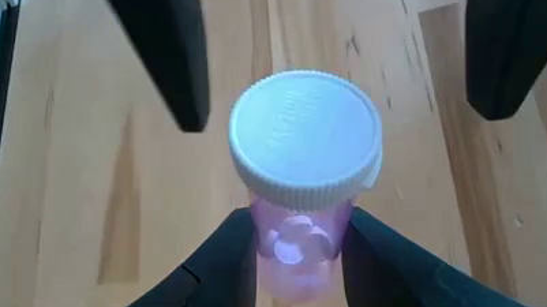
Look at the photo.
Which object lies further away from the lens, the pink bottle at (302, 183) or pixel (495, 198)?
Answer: pixel (495, 198)
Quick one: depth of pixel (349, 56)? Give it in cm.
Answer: 25
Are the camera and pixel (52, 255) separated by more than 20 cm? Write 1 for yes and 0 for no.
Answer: 1
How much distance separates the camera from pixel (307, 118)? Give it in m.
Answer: 0.08
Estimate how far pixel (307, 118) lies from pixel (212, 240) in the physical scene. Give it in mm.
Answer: 30
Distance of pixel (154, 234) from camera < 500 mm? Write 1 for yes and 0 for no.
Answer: 1
